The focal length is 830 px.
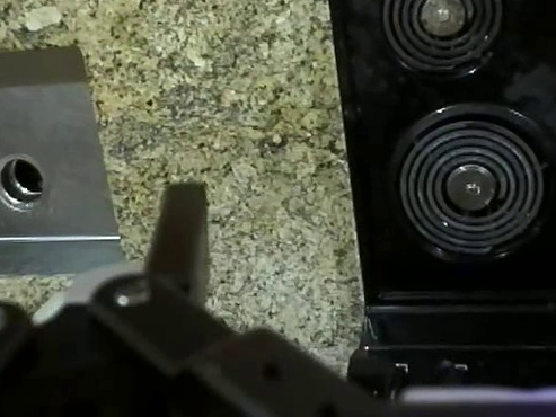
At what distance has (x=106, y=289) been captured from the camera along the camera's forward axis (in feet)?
0.385

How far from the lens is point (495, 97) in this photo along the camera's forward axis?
105.2 centimetres

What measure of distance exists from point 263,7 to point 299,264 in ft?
1.290

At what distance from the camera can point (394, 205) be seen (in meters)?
1.137

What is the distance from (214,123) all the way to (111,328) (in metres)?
1.111

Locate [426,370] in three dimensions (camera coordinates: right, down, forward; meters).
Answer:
(0.184, 0.199, 1.045)

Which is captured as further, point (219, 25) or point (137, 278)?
point (219, 25)

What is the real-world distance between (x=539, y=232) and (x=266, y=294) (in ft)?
1.398

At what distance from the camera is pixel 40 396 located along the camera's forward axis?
11.2 cm

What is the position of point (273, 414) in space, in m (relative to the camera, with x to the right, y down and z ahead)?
(0.000, 0.021, 0.087)

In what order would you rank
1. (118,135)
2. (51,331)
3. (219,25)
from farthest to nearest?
(118,135) > (219,25) > (51,331)

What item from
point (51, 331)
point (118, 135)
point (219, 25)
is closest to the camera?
point (51, 331)

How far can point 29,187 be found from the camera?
1.507 m

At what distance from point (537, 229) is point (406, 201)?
17.6 centimetres

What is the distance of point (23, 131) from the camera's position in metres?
1.459

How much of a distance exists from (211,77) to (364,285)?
371 mm

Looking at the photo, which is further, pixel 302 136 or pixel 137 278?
pixel 302 136

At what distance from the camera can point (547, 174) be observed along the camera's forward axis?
3.533 ft

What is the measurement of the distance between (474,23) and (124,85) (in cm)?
51.5

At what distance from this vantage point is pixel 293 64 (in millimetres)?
1148

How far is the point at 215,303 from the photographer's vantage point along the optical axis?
52.28 inches

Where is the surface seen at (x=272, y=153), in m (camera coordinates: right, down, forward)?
(-0.008, -0.081, 1.208)
